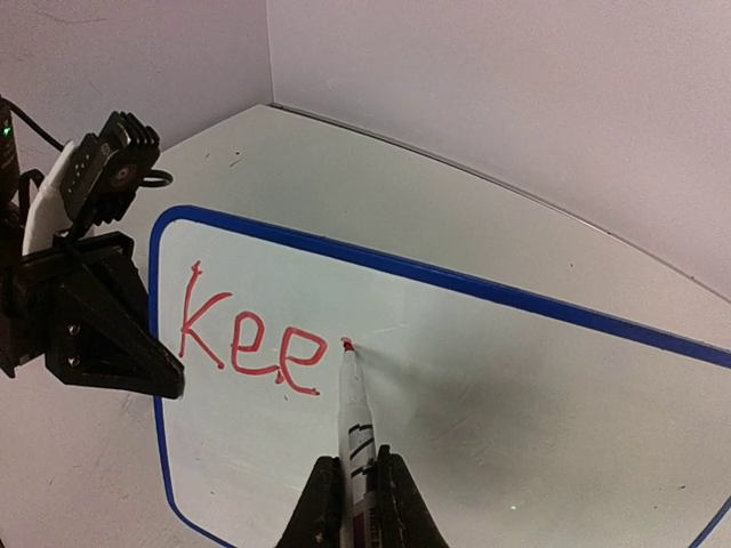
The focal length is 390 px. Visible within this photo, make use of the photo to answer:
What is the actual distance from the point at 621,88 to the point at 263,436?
1.703ft

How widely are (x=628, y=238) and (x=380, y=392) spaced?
1.707 ft

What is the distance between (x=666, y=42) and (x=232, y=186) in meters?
0.59

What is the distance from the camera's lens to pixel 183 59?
22.09 inches

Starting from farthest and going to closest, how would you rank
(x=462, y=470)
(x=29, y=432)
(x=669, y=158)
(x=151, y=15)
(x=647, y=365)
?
(x=151, y=15) → (x=669, y=158) → (x=29, y=432) → (x=462, y=470) → (x=647, y=365)

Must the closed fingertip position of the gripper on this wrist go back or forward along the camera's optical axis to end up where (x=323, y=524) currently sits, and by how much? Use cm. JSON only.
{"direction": "back", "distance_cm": 3.1}

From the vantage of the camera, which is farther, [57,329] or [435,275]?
[57,329]

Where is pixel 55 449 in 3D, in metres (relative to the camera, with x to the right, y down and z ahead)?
(-0.267, 0.153, 0.253)

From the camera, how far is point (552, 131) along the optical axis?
471 mm

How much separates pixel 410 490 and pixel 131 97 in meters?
0.67

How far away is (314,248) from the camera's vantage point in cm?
13.8

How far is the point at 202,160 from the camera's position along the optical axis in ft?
1.89

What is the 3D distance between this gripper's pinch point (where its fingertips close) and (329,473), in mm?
17

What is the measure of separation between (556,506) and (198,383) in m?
0.17

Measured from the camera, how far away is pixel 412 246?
0.44 metres

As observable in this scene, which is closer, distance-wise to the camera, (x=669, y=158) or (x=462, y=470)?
(x=462, y=470)

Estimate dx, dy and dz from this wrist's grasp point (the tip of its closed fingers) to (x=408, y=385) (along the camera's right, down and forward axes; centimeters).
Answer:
(1.6, -1.1, 4.7)

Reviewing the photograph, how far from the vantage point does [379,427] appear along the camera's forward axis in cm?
14.8

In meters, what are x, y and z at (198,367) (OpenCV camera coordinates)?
(-0.074, 0.042, 0.169)

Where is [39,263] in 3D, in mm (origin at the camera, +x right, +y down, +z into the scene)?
(-157, -6, 151)

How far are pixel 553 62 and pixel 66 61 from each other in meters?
0.67

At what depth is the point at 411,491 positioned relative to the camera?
0.07 metres

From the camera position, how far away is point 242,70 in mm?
676

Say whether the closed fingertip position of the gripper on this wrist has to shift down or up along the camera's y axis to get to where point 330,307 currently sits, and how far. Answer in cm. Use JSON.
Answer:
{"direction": "up", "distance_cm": 4.0}

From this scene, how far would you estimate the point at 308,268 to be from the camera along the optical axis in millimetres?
141

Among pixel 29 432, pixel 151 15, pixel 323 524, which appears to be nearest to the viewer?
pixel 323 524

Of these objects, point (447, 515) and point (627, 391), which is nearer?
point (627, 391)
